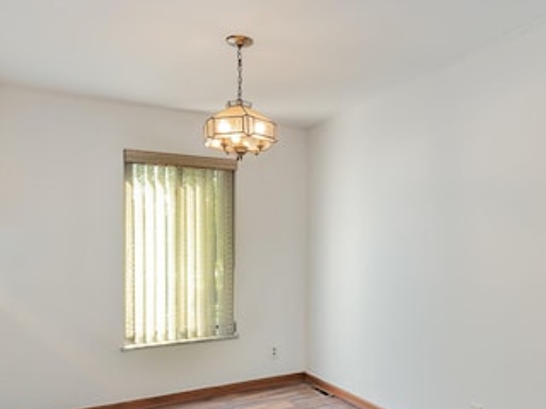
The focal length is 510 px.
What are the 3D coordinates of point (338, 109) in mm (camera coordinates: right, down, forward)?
(579, -794, 4364)

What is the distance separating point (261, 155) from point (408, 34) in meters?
2.20

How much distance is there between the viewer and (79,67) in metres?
3.58

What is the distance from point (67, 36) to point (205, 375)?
111 inches

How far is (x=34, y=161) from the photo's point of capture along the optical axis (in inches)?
162

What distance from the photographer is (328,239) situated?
181 inches

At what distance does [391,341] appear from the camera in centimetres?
367

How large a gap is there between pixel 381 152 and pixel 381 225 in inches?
22.2

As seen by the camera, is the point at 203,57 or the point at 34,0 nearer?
the point at 34,0

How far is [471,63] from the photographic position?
3.02 meters

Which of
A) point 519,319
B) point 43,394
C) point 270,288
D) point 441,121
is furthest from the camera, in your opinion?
point 270,288

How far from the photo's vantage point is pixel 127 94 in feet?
13.6

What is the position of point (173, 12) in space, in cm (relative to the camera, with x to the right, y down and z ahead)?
(-46, -93, 270)

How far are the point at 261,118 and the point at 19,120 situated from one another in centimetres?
217

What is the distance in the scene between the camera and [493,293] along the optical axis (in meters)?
2.76

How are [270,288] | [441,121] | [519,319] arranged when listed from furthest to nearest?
[270,288], [441,121], [519,319]

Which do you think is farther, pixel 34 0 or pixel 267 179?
pixel 267 179

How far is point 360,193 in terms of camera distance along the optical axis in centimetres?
415

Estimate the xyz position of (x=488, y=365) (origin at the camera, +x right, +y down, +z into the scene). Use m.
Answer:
(1.25, 0.94, 2.76)

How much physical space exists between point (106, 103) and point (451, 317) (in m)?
3.08

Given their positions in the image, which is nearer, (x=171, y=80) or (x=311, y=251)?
(x=171, y=80)

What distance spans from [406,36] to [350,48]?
35cm

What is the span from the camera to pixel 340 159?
176 inches
